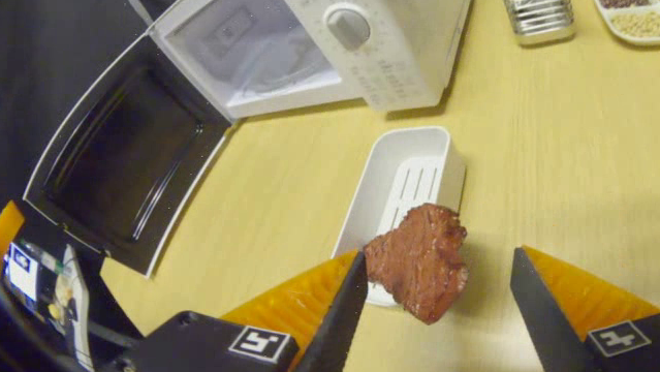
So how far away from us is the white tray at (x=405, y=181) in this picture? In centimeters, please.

The camera is 27.9 cm from the white tray at (x=405, y=181).

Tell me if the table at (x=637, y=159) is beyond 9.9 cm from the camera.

Yes.

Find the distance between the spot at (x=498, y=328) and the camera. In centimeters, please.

Its depth is about 18.3 cm.

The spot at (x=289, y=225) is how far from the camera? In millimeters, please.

It's about 351 mm away.

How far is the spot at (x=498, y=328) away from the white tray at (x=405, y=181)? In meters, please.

They're about 0.157 m apart.

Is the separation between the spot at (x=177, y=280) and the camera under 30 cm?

No.

